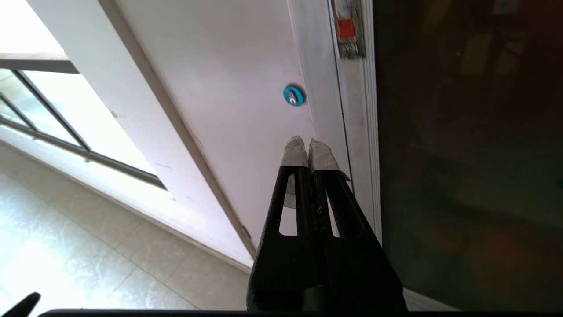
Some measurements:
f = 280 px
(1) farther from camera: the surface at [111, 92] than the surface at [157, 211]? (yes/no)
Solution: no
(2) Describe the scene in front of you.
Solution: Your black gripper with pale wrapped tips points at a white wall or panel with a small round blue fixture on it. To the right is a dark, glossy panel beside a pale frame with a red part near the top. On the left are a bright window with dark bars and a light tiled floor.
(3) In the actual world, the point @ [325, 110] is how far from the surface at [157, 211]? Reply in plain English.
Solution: About 183.1 centimetres apart.
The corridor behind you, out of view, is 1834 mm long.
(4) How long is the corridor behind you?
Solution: The corridor behind you is 1834 mm long.
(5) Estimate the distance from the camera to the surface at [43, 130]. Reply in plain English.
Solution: Depth: 247.6 centimetres.
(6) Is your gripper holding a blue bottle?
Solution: No, it isn't.
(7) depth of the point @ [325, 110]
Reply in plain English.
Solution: 28.5 centimetres from the camera.
